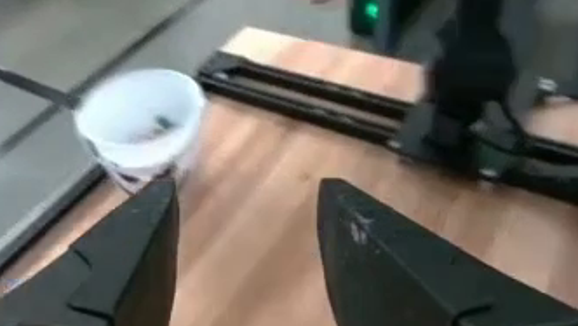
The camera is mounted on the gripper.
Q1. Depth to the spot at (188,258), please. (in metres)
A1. About 0.629 metres

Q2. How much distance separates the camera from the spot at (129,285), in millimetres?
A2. About 65 millimetres

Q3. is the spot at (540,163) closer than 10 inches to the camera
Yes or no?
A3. No

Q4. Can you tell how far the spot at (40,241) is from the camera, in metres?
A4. About 0.650 metres

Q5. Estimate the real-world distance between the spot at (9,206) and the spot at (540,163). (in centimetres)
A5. About 175.3 centimetres

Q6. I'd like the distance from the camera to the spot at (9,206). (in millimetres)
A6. About 1887 millimetres

